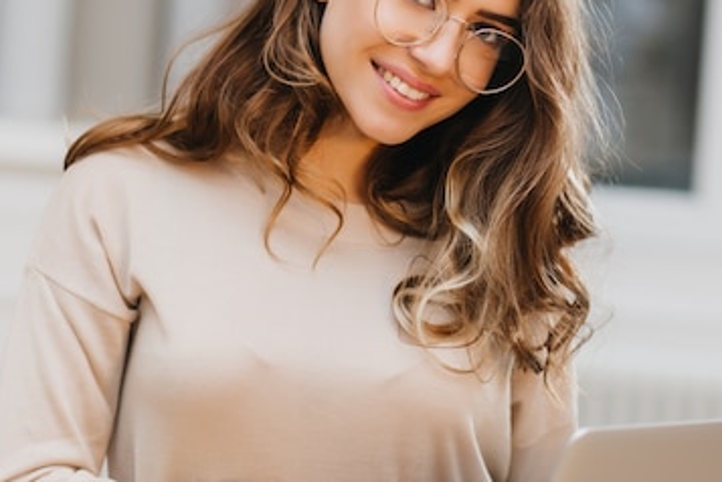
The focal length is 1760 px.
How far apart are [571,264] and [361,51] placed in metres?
0.35

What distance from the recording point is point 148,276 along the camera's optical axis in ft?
5.36

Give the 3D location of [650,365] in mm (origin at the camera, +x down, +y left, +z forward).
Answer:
(236, -549, 3337)

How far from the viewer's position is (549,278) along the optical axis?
1802 mm

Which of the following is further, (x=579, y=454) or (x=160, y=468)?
(x=160, y=468)

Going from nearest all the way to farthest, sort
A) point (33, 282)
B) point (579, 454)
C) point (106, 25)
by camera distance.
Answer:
point (579, 454) → point (33, 282) → point (106, 25)

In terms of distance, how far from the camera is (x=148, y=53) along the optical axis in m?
3.42

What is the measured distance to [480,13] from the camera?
65.0 inches

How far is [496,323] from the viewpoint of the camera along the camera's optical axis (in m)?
1.74

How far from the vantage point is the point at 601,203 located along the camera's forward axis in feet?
11.6

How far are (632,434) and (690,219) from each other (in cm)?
240

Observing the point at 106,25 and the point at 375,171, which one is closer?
the point at 375,171

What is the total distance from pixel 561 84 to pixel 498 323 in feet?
0.80

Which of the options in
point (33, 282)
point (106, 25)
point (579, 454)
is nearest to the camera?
point (579, 454)

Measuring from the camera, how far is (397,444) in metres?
1.69

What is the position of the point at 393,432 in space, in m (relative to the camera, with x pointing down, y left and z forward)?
(0.18, -0.03, 1.68)

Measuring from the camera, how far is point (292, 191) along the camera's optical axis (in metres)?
1.74

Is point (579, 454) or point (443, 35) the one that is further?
point (443, 35)

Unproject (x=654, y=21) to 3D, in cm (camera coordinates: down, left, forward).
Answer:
(-46, -61, 362)

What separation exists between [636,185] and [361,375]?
2093 mm

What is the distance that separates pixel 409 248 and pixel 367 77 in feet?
0.70

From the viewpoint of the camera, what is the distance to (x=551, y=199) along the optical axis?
70.3 inches

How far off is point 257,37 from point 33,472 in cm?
50
